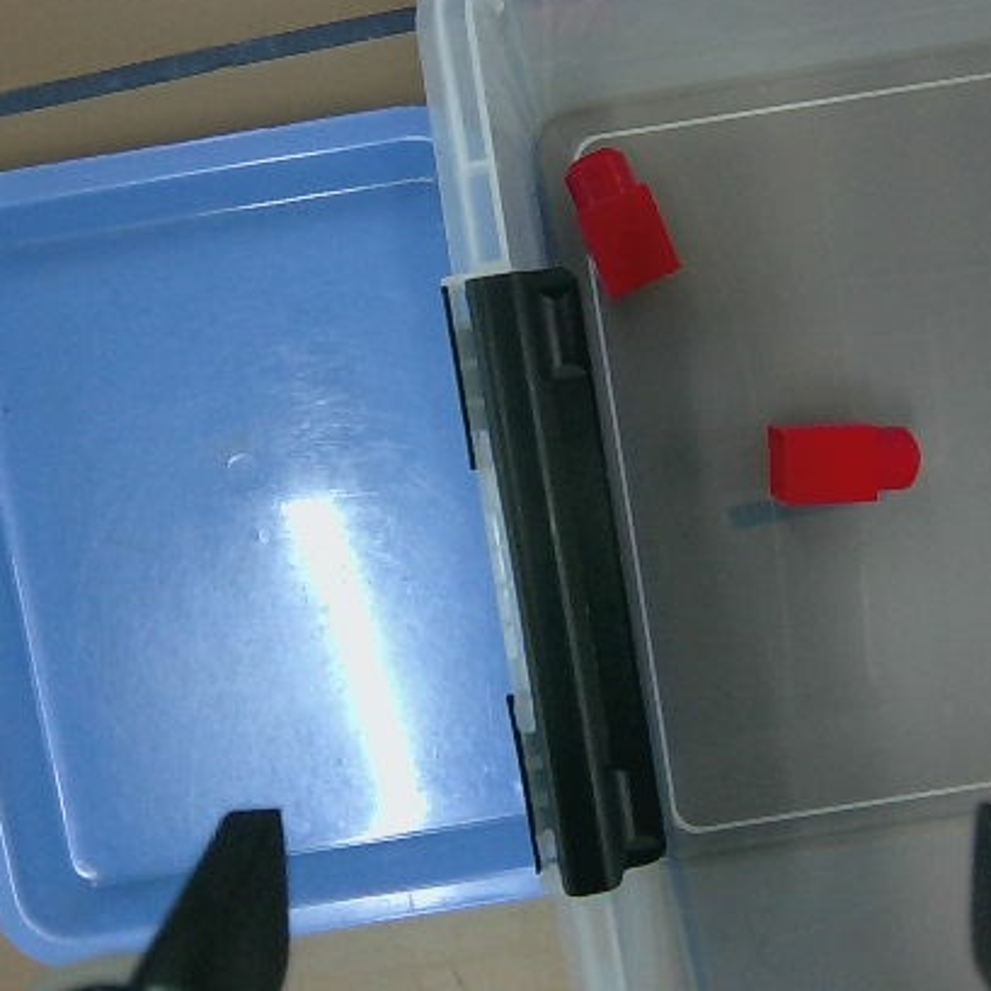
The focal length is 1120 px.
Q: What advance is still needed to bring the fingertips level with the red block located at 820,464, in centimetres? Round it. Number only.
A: 30
